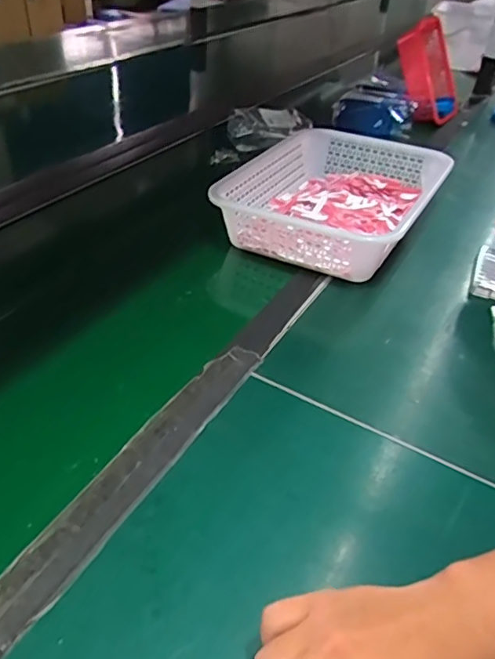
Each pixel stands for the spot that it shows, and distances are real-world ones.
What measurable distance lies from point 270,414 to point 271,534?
0.126m

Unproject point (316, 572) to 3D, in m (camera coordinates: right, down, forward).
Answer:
(0.051, 0.181, 0.404)

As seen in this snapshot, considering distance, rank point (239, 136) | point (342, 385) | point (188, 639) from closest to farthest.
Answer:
point (188, 639) → point (342, 385) → point (239, 136)

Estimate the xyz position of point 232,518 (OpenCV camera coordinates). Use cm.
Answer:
(-1.2, 15.2, 43.6)

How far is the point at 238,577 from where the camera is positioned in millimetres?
395

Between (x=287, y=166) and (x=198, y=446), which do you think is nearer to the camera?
(x=198, y=446)

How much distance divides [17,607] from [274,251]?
51.0 centimetres

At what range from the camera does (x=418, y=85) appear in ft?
4.263

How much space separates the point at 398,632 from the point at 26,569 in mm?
258

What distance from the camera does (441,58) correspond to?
1.292m

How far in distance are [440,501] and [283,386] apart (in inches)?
7.05

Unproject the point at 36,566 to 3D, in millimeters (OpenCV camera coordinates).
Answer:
(-152, 171, 391)

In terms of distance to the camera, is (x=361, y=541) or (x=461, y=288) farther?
(x=461, y=288)

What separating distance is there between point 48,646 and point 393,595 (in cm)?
22.2

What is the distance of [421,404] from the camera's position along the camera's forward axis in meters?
0.554

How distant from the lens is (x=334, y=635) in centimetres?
29.7

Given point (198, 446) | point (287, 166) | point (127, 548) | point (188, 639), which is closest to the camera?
point (188, 639)

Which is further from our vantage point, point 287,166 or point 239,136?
point 239,136

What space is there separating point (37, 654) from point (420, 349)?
0.475 metres

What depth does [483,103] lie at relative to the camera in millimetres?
1508

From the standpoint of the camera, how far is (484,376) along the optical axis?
0.608 meters

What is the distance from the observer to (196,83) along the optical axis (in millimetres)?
2031

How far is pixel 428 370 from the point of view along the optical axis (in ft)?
1.969
